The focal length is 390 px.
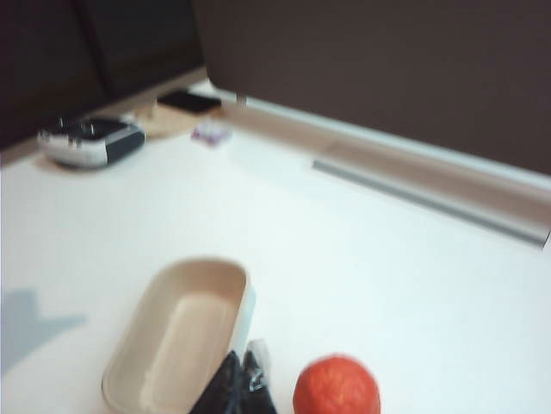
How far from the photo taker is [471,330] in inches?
16.42

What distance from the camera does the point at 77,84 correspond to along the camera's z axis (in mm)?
1089

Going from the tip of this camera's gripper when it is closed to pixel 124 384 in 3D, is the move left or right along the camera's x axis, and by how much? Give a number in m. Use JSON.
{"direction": "left", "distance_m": 0.139}

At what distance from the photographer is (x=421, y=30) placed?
56.6 cm

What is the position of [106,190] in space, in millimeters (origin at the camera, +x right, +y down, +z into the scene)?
(-311, -28, 702)

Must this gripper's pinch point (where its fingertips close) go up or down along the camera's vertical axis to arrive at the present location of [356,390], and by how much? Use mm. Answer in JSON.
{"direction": "down", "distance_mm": 107}

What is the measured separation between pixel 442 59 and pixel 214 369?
0.512m

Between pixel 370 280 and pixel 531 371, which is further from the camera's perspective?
pixel 370 280

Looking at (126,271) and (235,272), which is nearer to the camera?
(235,272)

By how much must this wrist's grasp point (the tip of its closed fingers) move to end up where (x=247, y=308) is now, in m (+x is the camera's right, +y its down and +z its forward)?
(-0.027, 0.074, 0.330)

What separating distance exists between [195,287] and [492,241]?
1.279ft

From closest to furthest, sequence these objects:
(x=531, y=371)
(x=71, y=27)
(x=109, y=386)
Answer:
(x=109, y=386) < (x=531, y=371) < (x=71, y=27)

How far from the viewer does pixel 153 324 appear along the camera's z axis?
0.431 metres

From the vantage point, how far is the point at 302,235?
559mm

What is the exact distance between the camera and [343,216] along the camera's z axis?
1.920 feet

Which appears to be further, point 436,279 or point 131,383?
point 436,279

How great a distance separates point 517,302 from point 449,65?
33.6cm

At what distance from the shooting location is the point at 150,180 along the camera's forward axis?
71.7 centimetres

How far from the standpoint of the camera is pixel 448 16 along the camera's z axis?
53.1 centimetres

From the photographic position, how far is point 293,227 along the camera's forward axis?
0.577 m

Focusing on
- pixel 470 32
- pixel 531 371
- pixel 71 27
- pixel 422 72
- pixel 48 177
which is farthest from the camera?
pixel 71 27

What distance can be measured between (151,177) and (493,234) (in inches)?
22.30

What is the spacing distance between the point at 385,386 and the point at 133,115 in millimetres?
819

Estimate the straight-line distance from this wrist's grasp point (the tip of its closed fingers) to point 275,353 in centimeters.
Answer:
34.1

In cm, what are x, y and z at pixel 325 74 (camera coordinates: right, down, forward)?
(8.2, -24.1, 72.4)

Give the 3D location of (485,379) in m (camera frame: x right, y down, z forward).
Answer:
(0.196, 0.166, 0.374)

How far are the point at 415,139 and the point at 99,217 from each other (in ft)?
1.787
